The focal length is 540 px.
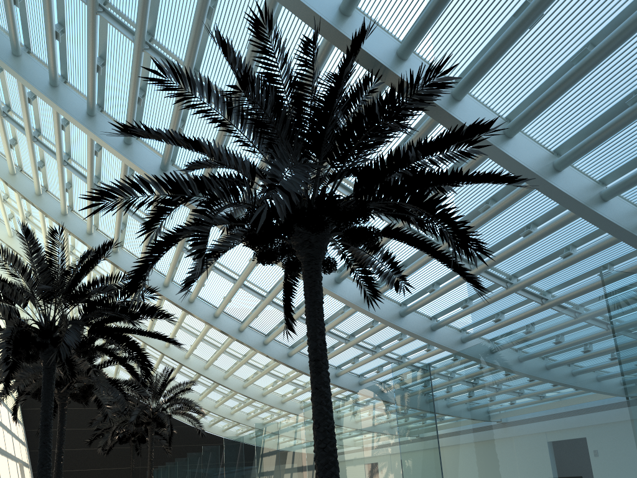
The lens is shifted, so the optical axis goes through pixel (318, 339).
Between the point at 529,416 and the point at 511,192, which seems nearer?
the point at 529,416

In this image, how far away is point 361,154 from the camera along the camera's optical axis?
643cm

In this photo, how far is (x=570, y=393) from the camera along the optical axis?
4490 mm

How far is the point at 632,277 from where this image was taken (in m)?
3.77

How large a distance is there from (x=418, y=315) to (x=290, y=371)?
8.69m

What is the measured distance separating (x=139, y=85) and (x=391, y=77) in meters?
5.57

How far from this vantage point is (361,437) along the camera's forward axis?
7.89 m

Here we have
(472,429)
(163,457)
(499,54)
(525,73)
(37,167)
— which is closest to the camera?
(472,429)

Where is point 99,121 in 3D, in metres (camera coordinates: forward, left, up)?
(12.08, 4.88, 4.87)

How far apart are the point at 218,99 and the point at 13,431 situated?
82.1ft

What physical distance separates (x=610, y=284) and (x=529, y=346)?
134cm

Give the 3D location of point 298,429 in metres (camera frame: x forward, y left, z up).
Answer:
(10.27, 0.37, -1.70)

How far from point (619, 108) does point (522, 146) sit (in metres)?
1.29

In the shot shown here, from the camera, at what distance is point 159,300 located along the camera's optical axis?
19237 mm

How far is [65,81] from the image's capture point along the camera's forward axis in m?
12.1

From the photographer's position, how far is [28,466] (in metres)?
29.6

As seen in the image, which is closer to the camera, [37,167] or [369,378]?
[37,167]

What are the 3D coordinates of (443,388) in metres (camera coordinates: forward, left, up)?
(6.10, -1.41, -0.54)

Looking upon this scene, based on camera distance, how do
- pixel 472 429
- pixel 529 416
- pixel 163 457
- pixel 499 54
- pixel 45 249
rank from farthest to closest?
pixel 163 457 → pixel 45 249 → pixel 499 54 → pixel 472 429 → pixel 529 416

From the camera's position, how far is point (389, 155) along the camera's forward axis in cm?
705

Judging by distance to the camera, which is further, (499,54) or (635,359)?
(499,54)

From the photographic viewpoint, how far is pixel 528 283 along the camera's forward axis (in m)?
11.0

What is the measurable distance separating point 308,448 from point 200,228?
14.7ft
